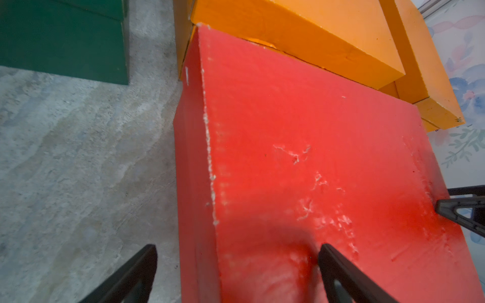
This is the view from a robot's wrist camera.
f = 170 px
**In this picture, the orange shoebox near (336, 34) is left of the gripper or right? Return JSON.**
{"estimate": "right"}

**How far away along the pointing direction is the orange shoebox near (336, 34) from the gripper fingertips, in millimeters? Return JSON.**
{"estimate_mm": 151}

